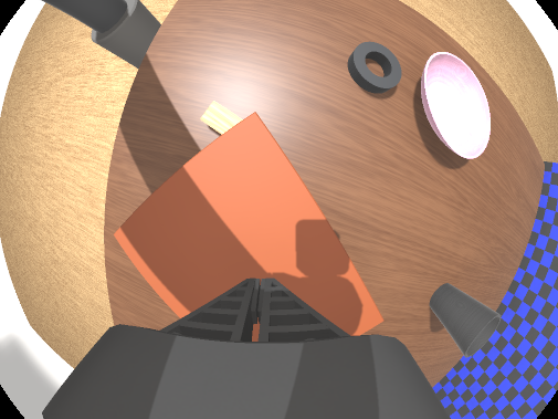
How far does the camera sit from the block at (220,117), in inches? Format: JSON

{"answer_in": 6.6}

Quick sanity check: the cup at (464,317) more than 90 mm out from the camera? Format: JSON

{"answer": true}

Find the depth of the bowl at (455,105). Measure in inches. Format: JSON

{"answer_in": 7.0}

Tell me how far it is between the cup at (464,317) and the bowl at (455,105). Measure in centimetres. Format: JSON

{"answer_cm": 28.2}

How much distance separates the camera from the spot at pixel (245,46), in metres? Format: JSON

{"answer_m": 0.170}

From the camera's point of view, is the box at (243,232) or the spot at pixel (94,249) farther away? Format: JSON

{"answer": "spot at pixel (94,249)"}

